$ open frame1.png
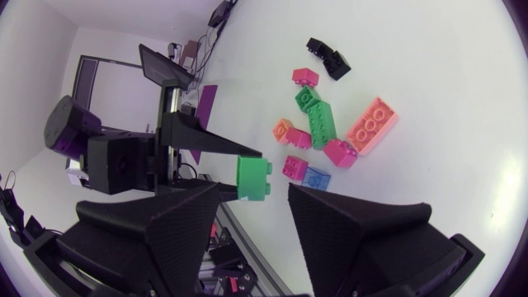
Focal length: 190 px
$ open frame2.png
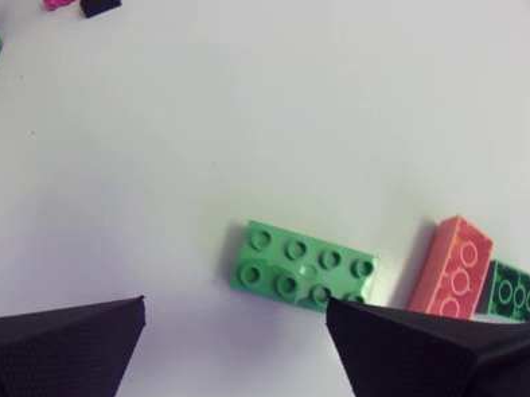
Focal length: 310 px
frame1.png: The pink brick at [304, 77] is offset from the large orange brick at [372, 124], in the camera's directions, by 2 inches to the left, 3 inches up and 3 inches forward.
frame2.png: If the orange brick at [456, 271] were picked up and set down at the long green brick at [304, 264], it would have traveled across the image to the left.
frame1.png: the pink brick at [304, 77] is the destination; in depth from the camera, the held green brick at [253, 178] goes farther
